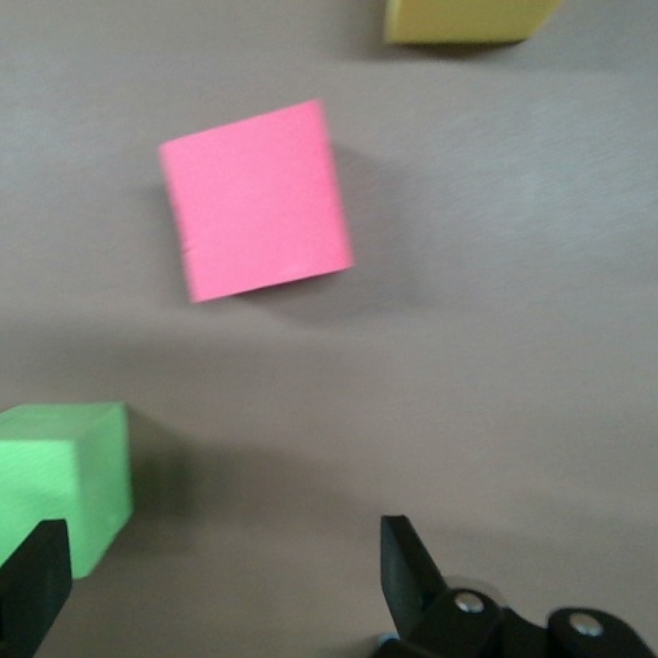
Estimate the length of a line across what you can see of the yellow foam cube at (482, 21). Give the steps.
Real span ≈ 6.0 cm
Edges: (385, 21), (544, 21)
Span in the image = 544 - 385 = 159 px
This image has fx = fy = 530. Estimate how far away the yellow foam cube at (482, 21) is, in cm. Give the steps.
Depth = focal length · real span / span in the image = 530 · 6.0 / 159 = 20.0 cm
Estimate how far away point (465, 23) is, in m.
0.207
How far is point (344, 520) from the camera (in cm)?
25.7
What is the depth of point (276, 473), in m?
0.260
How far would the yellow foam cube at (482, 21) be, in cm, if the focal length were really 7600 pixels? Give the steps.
Depth = focal length · real span / span in the image = 7600 · 6.0 / 159 = 286.8 cm
